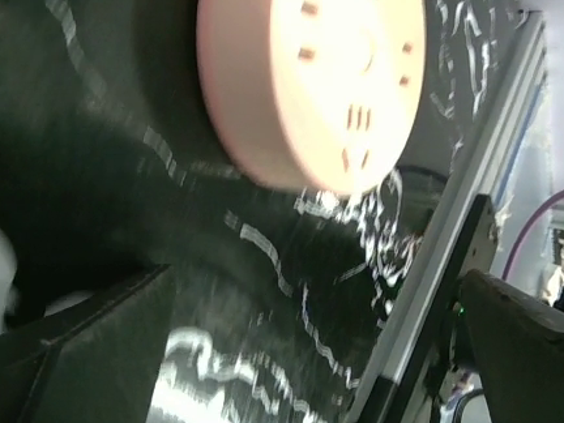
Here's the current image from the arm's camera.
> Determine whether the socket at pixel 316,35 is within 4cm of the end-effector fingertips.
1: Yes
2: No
2
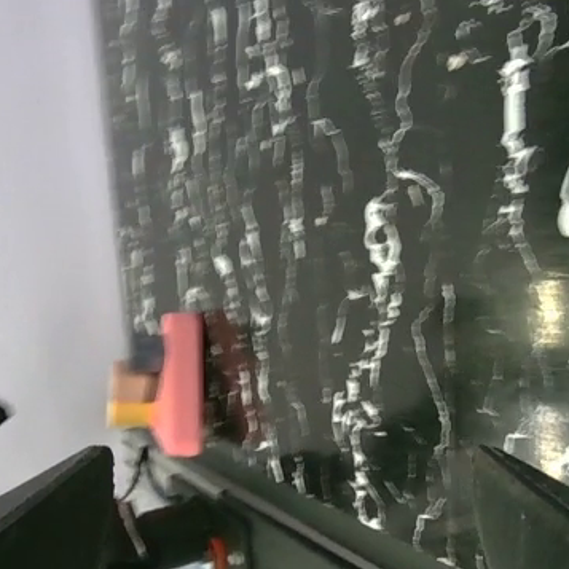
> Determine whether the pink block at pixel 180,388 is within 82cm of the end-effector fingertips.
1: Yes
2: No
1
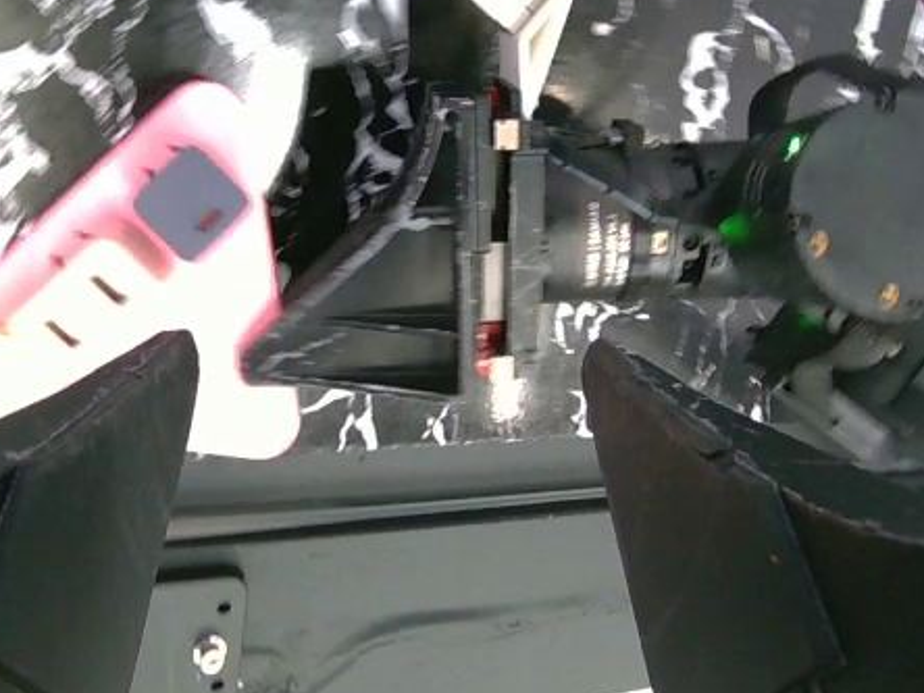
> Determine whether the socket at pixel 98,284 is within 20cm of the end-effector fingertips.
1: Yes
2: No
1
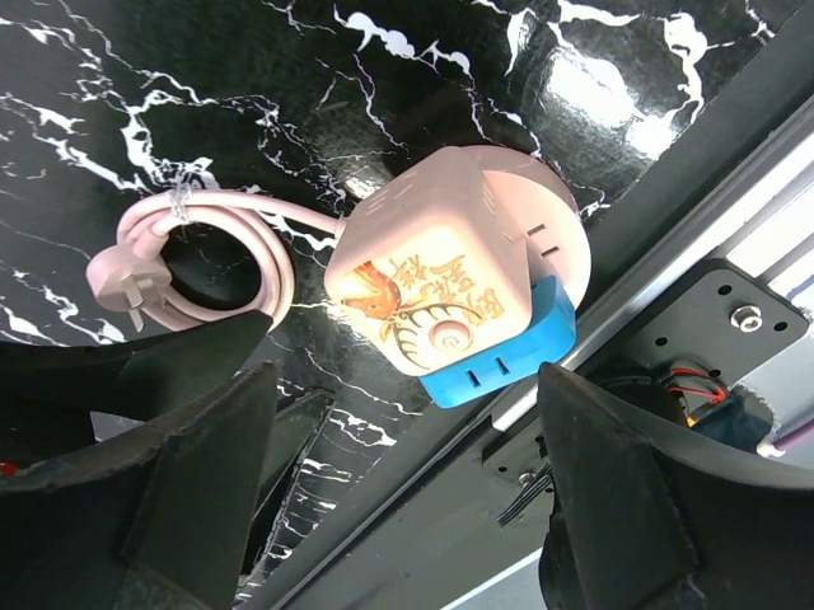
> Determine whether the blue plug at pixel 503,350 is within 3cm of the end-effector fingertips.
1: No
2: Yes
1
